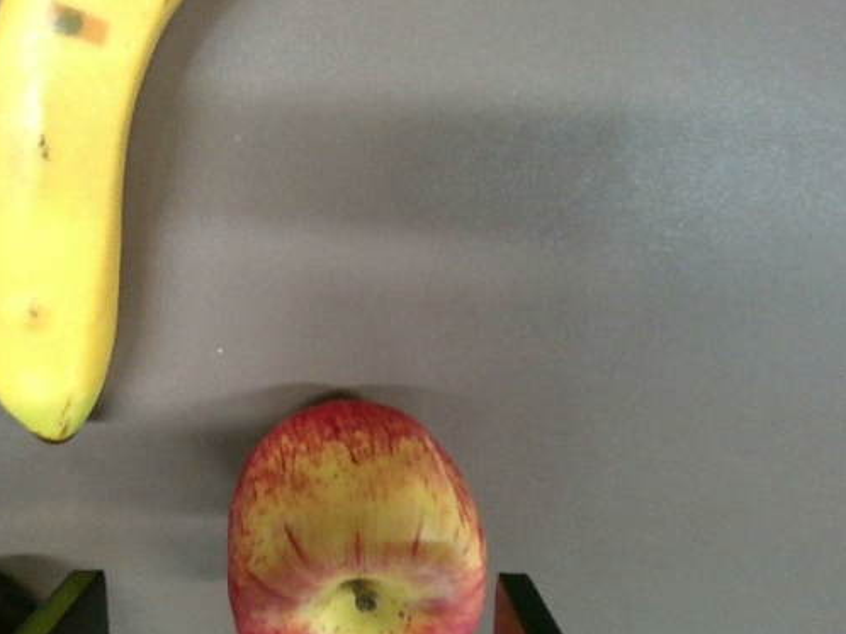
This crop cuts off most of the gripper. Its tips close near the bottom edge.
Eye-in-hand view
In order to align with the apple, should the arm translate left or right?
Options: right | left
right
